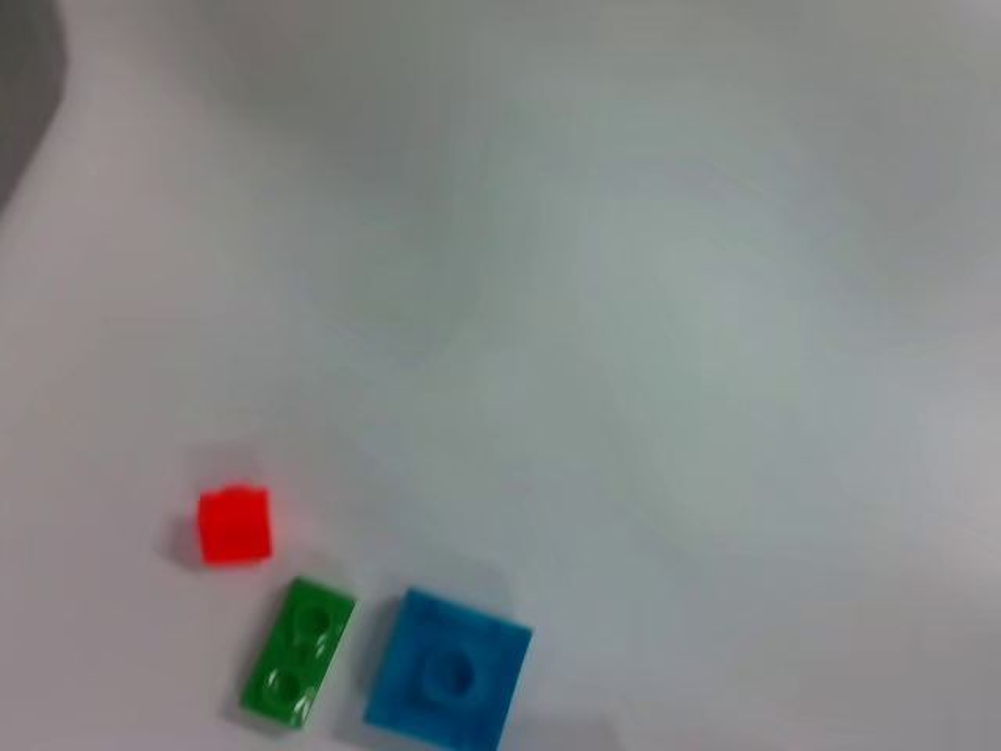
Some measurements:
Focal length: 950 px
Seen from the camera, does reaching the blue block at pixel (443, 692) from its right put the hand between the green block at pixel (279, 692) and the blue block at pixel (443, 692)?
A: yes B: no
B
Shifting the red block at pixel (235, 528) which way, left or right in the camera view, would widen the horizontal gap between it and the blue block at pixel (443, 692)?
A: left B: right
A
Suppose two grippers wait at opposite side edges of the image. Which one, left or right, has the longer reach to the red block at pixel (235, 528)?
A: left B: right
B
After applying np.flipud to the image, which would appear higher, the blue block at pixel (443, 692) or the red block at pixel (235, 528)?
A: the blue block B: the red block
A
If each object's y is its pixel distance from the top edge of the image, which is nearer zero, the red block at pixel (235, 528) or the blue block at pixel (443, 692)?
A: the blue block B: the red block
B
